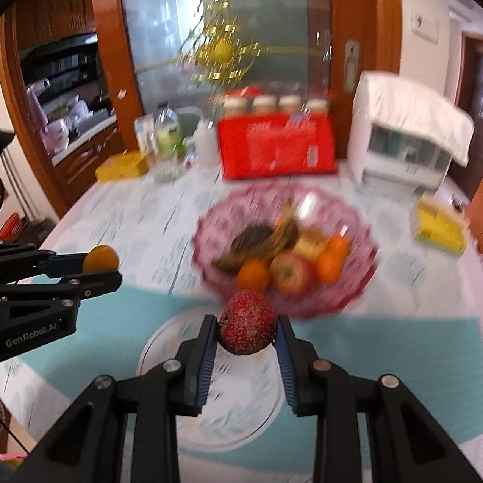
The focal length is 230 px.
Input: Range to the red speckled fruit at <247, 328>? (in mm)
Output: 104 millimetres.
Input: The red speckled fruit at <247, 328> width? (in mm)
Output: 28 millimetres.
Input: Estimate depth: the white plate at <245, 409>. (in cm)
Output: 24.6 centimetres.
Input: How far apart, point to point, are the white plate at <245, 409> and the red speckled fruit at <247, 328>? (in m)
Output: 0.209 metres.
